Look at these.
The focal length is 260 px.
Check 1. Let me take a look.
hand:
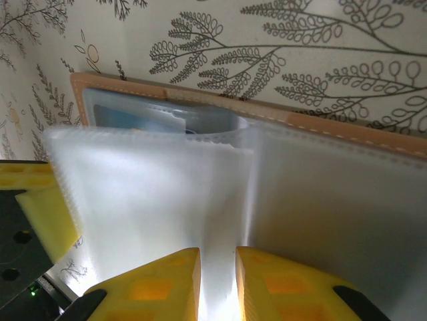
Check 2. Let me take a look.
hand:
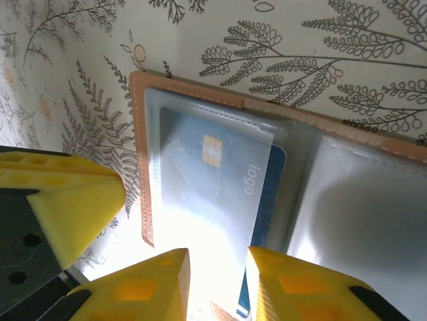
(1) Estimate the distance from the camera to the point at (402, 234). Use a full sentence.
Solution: The distance from the camera to the point at (402, 234) is 0.074 metres.
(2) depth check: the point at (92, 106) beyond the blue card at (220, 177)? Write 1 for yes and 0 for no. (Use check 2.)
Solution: 1
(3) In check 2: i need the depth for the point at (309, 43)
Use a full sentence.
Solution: Looking through the camera, the point at (309, 43) is about 0.074 metres away.
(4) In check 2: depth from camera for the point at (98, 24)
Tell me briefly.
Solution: The depth of the point at (98, 24) is 0.126 metres.
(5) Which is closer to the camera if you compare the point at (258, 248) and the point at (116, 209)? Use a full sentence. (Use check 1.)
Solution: Between the point at (258, 248) and the point at (116, 209), the lens is nearest to the point at (258, 248).
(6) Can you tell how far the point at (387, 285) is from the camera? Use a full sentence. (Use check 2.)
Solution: From where the picture was taken, the point at (387, 285) is about 0.080 metres away.
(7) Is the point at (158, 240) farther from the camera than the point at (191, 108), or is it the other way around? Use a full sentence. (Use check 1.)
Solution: Of the pair the point at (158, 240) and the point at (191, 108), the one farther out is the point at (158, 240).
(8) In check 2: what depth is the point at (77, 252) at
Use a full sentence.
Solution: The point at (77, 252) appears at a camera distance of 0.111 metres.
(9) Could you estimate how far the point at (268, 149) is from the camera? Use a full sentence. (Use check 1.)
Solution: The range from the camera to the point at (268, 149) is 0.075 metres.
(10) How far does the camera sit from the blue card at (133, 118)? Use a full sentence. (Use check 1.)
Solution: The z-distance from the camera to the blue card at (133, 118) is 0.100 metres.
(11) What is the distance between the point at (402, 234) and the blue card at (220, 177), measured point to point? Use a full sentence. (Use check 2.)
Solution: The point at (402, 234) and the blue card at (220, 177) sit about 0.061 metres from each other.
